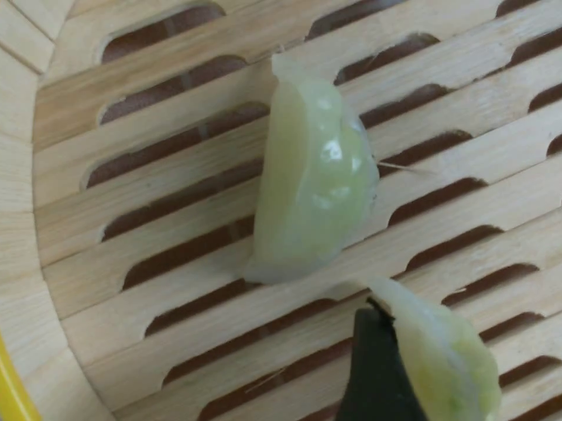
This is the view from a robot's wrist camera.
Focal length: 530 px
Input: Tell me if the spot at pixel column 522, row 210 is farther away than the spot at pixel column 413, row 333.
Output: Yep.
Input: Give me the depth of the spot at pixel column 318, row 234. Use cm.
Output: 13.7
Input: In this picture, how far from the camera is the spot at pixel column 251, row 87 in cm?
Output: 15.0
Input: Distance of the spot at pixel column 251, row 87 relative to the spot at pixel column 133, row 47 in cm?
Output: 3.5
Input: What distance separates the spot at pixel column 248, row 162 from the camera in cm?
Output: 15.2
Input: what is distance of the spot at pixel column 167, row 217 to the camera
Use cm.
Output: 15.0
